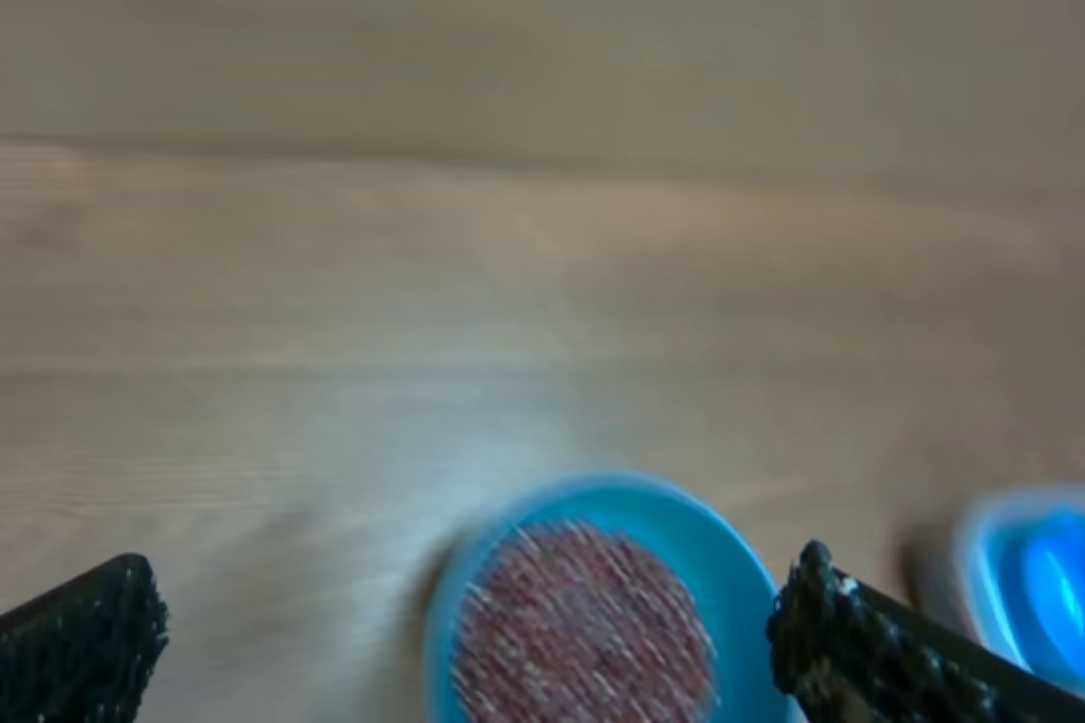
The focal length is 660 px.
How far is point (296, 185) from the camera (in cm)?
46.2
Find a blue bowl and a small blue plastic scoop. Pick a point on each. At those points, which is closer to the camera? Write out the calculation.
Blue bowl: at (629, 503), depth ≈ 33.4 cm
Small blue plastic scoop: at (1071, 555), depth ≈ 38.2 cm
Comparison: 33.4 < 38.2
Closer to the camera: blue bowl
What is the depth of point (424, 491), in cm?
40.0
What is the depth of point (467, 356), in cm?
43.7
